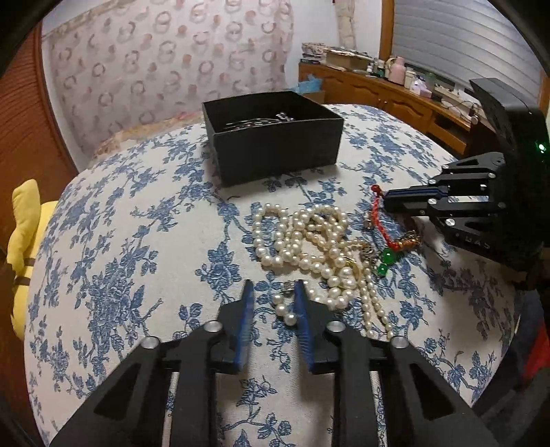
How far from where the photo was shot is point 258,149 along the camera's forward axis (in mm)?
176

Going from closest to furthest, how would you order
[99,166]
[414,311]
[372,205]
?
[414,311]
[372,205]
[99,166]

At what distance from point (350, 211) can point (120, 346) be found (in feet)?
0.69

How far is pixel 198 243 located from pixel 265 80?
218.9 centimetres

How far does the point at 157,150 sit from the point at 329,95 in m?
1.84

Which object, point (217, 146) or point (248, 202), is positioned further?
point (248, 202)

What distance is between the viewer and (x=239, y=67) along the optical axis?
1521mm

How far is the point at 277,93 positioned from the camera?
0.25 meters

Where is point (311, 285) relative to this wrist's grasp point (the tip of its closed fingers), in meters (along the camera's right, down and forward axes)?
(0.024, -0.002, 0.002)

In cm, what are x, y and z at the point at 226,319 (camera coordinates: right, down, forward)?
(-2.0, 3.6, 8.2)

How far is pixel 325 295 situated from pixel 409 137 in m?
0.35

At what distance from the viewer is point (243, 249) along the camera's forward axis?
15.1cm

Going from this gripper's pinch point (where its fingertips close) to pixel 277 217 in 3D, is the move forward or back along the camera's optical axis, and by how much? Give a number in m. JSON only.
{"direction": "forward", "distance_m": 0.041}

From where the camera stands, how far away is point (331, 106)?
37.2 centimetres

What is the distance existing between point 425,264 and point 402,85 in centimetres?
174.2

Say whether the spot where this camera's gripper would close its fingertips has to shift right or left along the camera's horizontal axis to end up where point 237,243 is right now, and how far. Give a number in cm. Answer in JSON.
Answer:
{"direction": "left", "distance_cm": 2.7}

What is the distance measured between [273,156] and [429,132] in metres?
1.33

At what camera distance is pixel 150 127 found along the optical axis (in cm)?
103.3

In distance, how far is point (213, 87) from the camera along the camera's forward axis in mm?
1589

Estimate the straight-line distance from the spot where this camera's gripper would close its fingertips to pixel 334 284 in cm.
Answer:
3.9

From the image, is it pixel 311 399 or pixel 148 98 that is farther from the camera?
pixel 148 98

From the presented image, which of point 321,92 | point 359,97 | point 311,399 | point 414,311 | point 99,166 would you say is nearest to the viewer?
point 311,399

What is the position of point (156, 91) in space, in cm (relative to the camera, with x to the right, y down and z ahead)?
(-105.4, -127.4, 135.3)

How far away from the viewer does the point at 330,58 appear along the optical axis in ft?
4.36

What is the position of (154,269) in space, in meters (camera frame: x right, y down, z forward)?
(-0.090, 0.026, 0.139)

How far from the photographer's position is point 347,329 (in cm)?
7.2

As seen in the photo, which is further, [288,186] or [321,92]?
[321,92]
